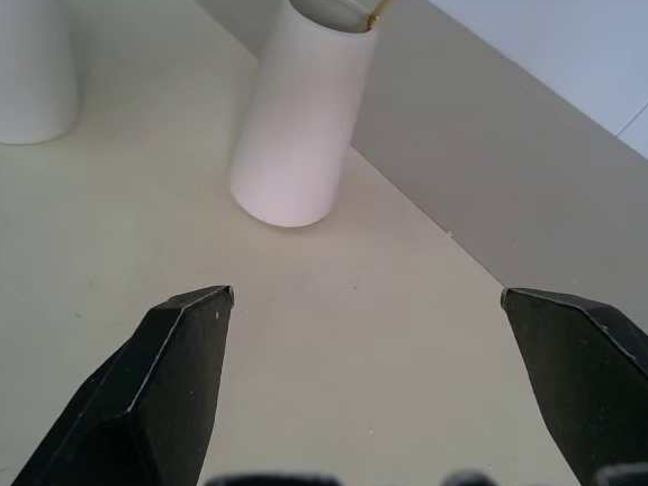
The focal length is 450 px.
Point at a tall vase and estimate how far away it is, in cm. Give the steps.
Pixel: (299, 111)
Edges: (253, 94), (355, 122)
Apparent span = √((355 − 253)² + (122 − 94)²) = 106 px
Real span ≈ 6.7 cm
Distance from the camera = focal length × real span / apparent span = 450 × 6.7 / 106 = 28.4 cm
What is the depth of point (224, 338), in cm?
9.8
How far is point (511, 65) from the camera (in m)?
0.671
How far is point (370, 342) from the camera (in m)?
0.300
